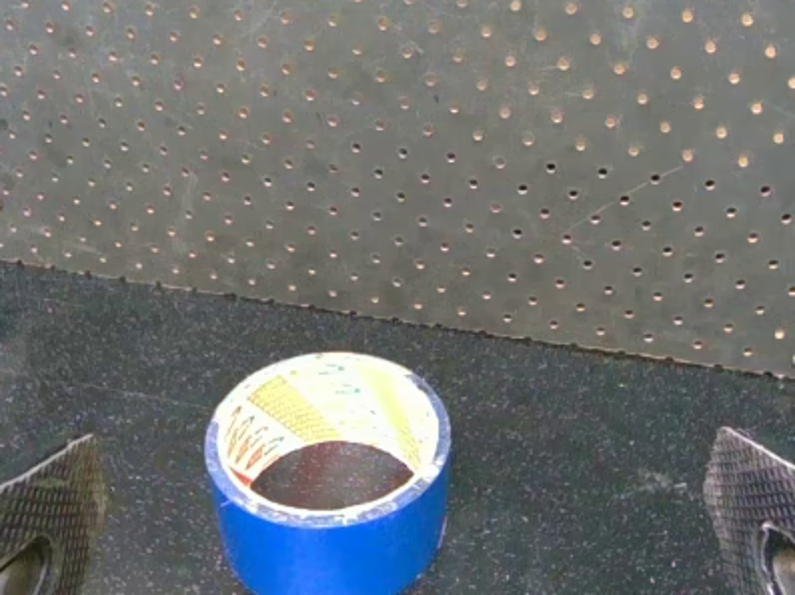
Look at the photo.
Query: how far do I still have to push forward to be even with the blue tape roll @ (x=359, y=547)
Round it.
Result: About 7 cm.
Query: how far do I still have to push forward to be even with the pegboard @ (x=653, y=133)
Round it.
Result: About 23 cm.
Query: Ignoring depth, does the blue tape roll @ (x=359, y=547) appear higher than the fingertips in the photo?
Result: No.
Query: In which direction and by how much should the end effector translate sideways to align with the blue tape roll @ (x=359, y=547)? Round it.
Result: Should be 2 cm to the left.
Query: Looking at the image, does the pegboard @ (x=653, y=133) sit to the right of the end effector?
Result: Yes
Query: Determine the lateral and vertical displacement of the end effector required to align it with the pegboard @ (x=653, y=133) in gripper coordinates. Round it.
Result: It's 11 cm to the right and 3 cm down.
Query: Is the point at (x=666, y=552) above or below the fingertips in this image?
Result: The point at (x=666, y=552) appears below the fingertips in the image.
